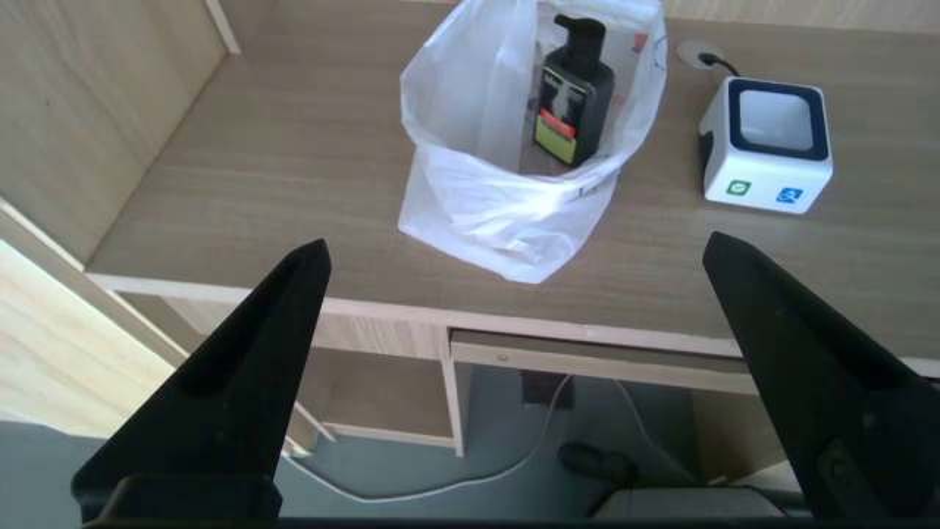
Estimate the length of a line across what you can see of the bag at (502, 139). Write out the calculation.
Physical size ≈ 17.9 cm
Edges: (412, 138), (641, 142)
Apparent size = √((641 − 412)² + (142 − 138)²) = 229 px
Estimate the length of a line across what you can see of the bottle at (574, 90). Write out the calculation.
Physical size ≈ 6.1 cm
Edges: (541, 84), (610, 98)
Apparent size = √((610 − 541)² + (98 − 84)²) = 70 px
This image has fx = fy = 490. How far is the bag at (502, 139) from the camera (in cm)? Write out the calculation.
Distance = focal length × physical size ÷ apparent size = 490 × 17.9 ÷ 229 = 38.3 cm
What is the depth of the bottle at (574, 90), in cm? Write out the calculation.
Distance = focal length × physical size ÷ apparent size = 490 × 6.1 ÷ 70 = 42.7 cm
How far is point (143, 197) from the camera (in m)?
0.46
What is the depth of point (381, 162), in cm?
48.3
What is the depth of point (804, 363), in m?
0.09
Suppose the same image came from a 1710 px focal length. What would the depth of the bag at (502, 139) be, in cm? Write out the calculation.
Distance = focal length × physical size ÷ apparent size = 1710 × 17.9 ÷ 229 = 133.7 cm
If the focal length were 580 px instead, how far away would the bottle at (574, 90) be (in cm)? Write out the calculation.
Distance = focal length × physical size ÷ apparent size = 580 × 6.1 ÷ 70 = 50.5 cm
